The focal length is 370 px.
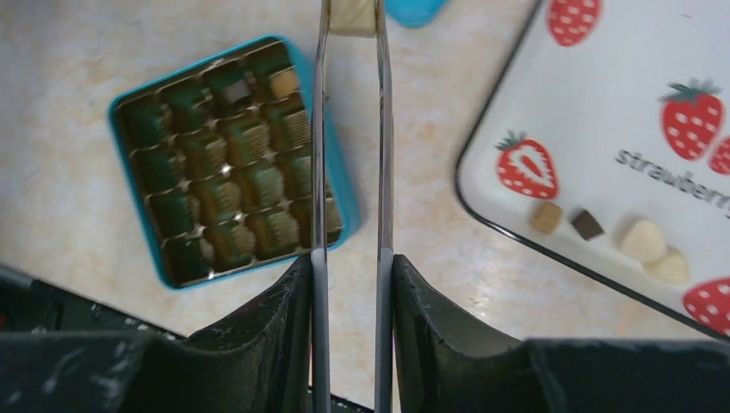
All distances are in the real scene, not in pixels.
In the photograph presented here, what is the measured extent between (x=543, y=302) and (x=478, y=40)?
0.244 meters

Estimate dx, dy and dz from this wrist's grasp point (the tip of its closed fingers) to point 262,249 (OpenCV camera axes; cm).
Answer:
(-9.1, 1.7, 19.2)

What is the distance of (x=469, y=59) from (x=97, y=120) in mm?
385

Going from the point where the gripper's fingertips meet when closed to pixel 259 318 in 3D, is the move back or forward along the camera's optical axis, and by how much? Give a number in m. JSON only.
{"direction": "back", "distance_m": 0.067}

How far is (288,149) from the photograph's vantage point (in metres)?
0.348

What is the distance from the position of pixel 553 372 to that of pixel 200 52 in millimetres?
419

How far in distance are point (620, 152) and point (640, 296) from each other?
0.123 meters

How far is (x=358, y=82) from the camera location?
1.142ft

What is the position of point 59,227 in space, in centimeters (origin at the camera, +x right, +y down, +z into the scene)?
(-34.2, 2.1, 41.1)

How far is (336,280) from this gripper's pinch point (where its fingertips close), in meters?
0.226

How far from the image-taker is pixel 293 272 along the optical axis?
113 millimetres

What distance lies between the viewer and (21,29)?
396 mm

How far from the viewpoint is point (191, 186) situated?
13.62 inches

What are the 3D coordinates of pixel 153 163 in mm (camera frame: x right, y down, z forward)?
(-196, -42, 343)

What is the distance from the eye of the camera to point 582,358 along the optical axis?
0.033 m

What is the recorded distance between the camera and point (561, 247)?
1.074ft

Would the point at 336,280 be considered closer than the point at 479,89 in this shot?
No

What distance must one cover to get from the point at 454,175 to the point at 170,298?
323 mm

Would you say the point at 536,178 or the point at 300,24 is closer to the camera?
the point at 536,178

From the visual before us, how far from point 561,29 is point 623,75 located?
6.5cm

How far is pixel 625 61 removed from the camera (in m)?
0.310

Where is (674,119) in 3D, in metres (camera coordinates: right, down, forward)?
(0.259, -0.075, 0.308)

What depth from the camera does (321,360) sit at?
0.118 metres

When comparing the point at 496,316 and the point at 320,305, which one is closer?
the point at 320,305

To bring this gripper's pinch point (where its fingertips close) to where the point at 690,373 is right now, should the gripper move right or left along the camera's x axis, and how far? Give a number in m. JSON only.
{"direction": "right", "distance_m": 0.032}
